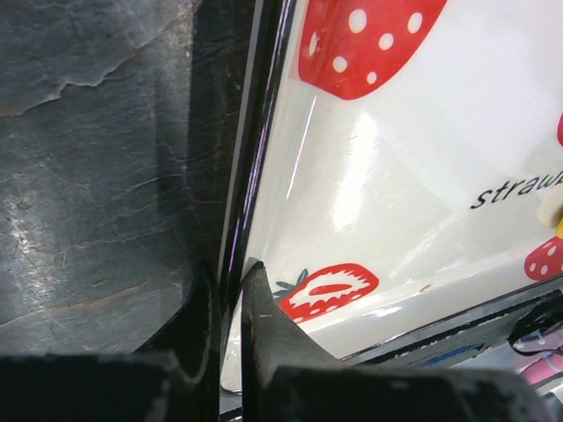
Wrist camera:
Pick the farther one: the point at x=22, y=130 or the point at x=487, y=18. The point at x=487, y=18 is the more distant one.
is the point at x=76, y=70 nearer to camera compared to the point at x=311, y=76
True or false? True.
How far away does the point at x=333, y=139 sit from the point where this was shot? I'd say 12.6 centimeters.
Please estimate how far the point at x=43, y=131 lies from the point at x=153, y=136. The distance is about 2.3 centimeters.
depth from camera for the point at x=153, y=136 It's roughly 9.7 centimeters from the lens.
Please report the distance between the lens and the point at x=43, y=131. Maybe 8.4 centimeters.
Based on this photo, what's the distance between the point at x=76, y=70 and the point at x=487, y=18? Around 10.2 centimeters, point to point.
